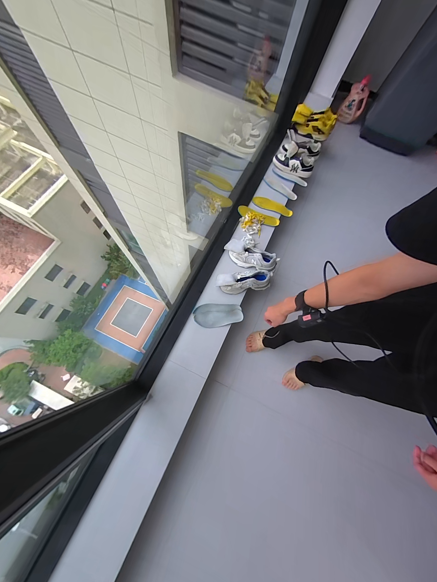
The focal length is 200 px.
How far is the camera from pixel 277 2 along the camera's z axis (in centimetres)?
135.5

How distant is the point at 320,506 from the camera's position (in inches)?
49.21

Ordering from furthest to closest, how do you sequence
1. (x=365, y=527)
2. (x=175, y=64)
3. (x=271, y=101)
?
(x=175, y=64)
(x=271, y=101)
(x=365, y=527)

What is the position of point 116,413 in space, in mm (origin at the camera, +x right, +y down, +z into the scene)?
(-305, 365, 596)

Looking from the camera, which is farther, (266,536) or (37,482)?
(266,536)

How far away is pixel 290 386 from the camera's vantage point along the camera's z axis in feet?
3.762

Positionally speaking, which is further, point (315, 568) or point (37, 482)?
point (315, 568)

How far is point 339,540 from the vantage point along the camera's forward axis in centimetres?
119.0

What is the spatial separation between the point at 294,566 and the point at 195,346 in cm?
128.3

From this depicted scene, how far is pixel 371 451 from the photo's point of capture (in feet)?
3.813

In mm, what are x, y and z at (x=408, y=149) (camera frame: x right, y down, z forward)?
(1705, -1275, 1773)

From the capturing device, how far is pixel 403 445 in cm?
116.6

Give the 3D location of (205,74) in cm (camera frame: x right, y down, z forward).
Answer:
(-12.8, -211.8, 190.6)

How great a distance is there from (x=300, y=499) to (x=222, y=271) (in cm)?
148.9

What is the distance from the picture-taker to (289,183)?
52.47 inches

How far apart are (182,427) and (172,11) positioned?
310.7 centimetres

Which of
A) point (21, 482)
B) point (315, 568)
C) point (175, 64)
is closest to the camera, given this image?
point (21, 482)

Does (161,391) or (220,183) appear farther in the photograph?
(220,183)

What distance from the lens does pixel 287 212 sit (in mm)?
1263

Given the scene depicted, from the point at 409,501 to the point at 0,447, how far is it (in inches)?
82.16

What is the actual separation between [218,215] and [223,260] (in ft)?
0.938

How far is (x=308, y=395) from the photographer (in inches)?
51.33

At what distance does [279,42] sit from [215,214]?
156.9cm
